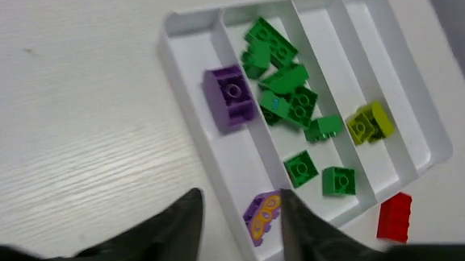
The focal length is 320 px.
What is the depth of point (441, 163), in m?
0.474
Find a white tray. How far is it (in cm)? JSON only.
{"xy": [356, 56], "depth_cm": 42.1}
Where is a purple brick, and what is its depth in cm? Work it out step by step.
Location: (224, 84)
Edge pixels: (219, 68), (238, 126)
Apparent span = sqrt((238 - 219)^2 + (126 - 68)^2) = 61 px
Actual span: about 6.4 cm
Distance = focal length * actual span / apparent span = 320 * 6.4 / 61 = 33.6 cm
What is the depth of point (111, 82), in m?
0.310
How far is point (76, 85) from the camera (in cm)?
29.7
